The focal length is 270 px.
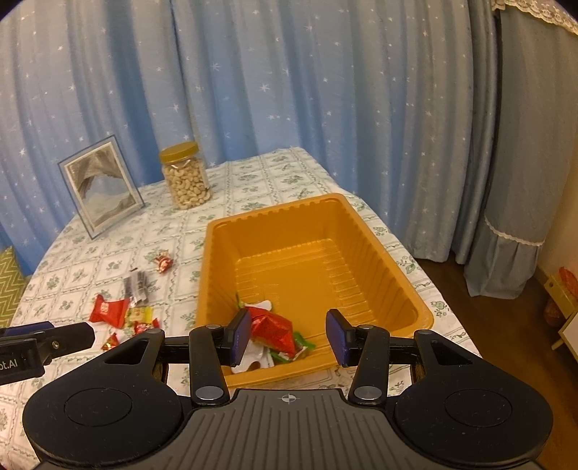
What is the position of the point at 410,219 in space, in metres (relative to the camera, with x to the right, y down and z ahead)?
(0.617, -0.156, 1.266)

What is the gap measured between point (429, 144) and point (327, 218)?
0.931 metres

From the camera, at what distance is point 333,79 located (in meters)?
0.796

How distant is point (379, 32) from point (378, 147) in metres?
0.424

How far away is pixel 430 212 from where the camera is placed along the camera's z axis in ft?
3.956

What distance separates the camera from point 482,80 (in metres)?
0.742

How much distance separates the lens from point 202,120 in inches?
29.73

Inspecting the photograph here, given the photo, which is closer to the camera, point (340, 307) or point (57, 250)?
point (340, 307)

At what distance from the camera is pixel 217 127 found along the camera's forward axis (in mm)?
808

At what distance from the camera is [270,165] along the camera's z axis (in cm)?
72.9

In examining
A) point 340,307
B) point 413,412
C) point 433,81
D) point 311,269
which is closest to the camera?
point 413,412

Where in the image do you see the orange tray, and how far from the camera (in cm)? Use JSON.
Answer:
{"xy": [361, 224], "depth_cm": 33.7}

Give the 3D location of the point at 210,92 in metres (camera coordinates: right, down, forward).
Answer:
(-0.246, -0.499, 0.727)

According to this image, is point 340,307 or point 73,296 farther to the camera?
point 73,296

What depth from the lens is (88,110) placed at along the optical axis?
0.635 metres

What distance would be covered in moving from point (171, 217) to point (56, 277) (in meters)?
0.326

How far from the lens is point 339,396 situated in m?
0.056

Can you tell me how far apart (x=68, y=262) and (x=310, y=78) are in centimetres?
91.2
